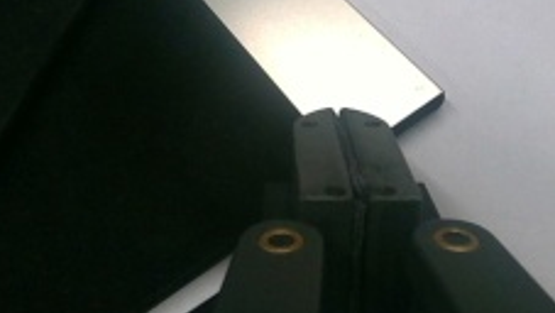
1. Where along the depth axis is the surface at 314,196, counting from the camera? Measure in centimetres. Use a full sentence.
The surface at 314,196 is at a depth of 8 centimetres.
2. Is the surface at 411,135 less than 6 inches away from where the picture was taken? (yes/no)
yes
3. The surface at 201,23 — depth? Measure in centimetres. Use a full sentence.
The surface at 201,23 lies at roughly 14 centimetres from the camera.
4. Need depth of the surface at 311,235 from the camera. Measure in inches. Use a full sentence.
The distance between the lens and the surface at 311,235 is 3 inches.
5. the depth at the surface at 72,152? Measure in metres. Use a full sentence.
The surface at 72,152 sits 0.12 metres from the camera.
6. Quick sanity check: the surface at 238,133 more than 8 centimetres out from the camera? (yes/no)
yes
